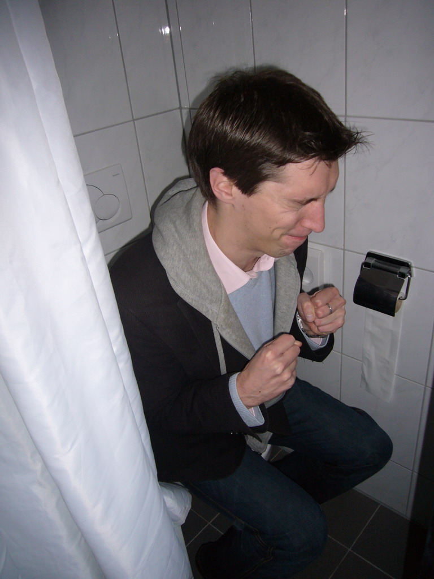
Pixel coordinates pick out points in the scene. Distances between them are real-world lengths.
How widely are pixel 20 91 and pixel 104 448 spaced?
1.76ft

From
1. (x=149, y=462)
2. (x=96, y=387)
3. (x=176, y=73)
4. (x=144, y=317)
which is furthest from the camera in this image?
(x=176, y=73)

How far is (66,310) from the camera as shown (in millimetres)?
601

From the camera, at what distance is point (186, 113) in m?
1.44

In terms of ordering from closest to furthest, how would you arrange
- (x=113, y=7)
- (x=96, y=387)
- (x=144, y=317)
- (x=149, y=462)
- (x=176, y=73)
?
1. (x=96, y=387)
2. (x=149, y=462)
3. (x=144, y=317)
4. (x=113, y=7)
5. (x=176, y=73)

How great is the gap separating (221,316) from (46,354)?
493 mm

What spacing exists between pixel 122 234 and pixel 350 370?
0.88 meters

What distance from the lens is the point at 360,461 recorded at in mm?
1217

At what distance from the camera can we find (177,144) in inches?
58.6

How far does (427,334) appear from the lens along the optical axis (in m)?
1.15

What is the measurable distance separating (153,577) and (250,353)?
0.53m

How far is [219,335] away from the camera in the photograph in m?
1.07

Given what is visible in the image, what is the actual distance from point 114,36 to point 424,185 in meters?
0.93

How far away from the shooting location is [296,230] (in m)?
0.96

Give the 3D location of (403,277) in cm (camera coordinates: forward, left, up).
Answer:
(108, -47, 3)

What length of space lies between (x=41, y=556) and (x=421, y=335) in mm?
1040

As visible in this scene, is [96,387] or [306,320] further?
[306,320]

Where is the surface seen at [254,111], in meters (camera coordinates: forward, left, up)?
(0.88, -0.08, 0.37)

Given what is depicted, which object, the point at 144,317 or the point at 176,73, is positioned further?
the point at 176,73

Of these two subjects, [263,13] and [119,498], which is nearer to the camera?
[119,498]

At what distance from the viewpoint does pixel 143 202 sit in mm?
1456

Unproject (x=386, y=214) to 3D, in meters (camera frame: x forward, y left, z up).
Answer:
(1.08, -0.43, 0.19)

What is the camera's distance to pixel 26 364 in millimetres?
583
